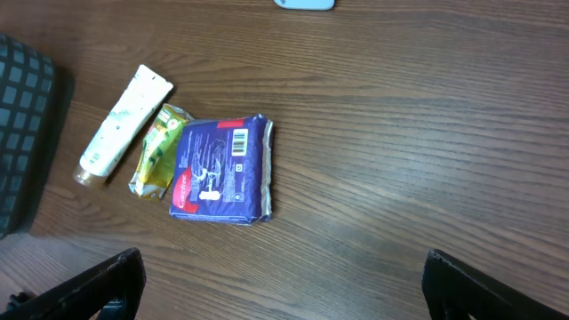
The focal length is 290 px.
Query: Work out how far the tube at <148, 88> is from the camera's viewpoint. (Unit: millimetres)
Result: About 452 millimetres.
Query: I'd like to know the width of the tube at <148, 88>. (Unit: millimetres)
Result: About 51 millimetres.
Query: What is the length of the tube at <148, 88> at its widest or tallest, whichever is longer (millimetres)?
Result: About 208 millimetres.
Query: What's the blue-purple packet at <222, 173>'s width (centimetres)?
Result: About 12.3 centimetres.
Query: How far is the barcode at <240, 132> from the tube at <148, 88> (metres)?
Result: About 0.209 metres.
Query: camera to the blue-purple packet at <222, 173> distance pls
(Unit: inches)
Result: About 13.5 inches.
